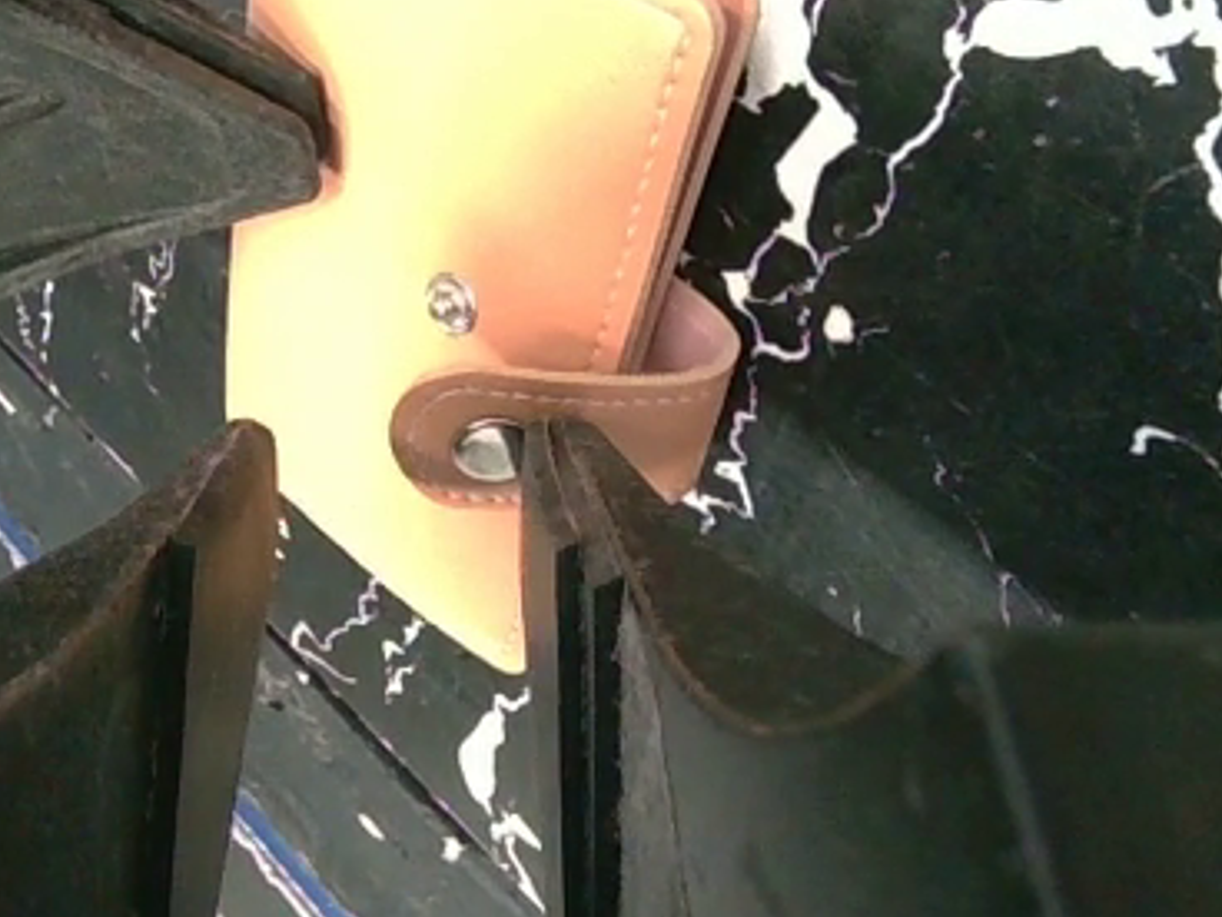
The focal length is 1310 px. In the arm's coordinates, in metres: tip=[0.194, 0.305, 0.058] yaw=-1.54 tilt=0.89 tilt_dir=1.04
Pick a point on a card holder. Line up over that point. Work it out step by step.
Card holder: at (526, 54)
Going straight down, the gripper lands at: (454, 409)
Error right in the picture ≈ -0.003 m
Error up in the picture ≈ 0.040 m
Picture right, in the arm's axes = (cos(yaw), sin(yaw)) = (cos(-1.54), sin(-1.54)) = (0.031, -1.000)
Picture up, in the arm's axes = (-sin(yaw), cos(yaw)) = (1.000, 0.031)
Move = error right · picture right + error up · picture up = -0.003 · (0.031, -1.000) + 0.040 · (1.000, 0.031) = (0.040, 0.004) m
Target = tip + move = (0.194, 0.305) + (0.040, 0.004) = (0.234, 0.309) m
Length of the move = √(0.040² + 0.004²) = 0.040 m
Lined up before the move (within 0.02 m)? 0.040 ≥ 0.02, so no
